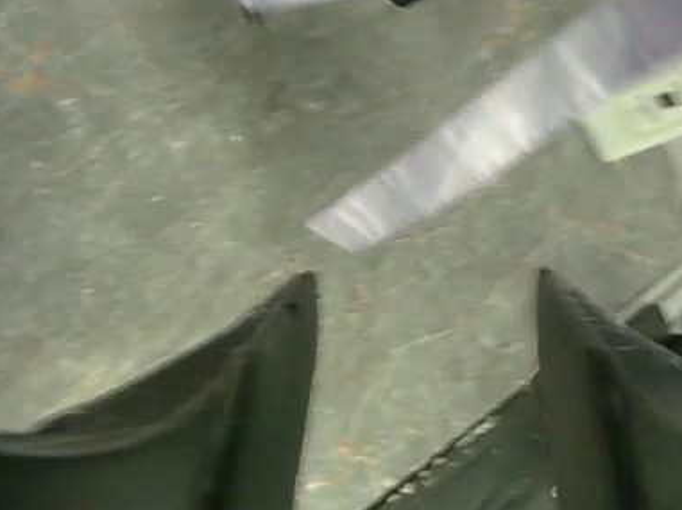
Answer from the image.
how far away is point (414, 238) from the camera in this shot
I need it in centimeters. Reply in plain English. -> Its depth is about 50.9 centimetres.
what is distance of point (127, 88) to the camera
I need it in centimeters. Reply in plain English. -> The depth is 41.4 centimetres.
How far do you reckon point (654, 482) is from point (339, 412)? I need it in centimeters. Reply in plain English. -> 38.6 centimetres or so.
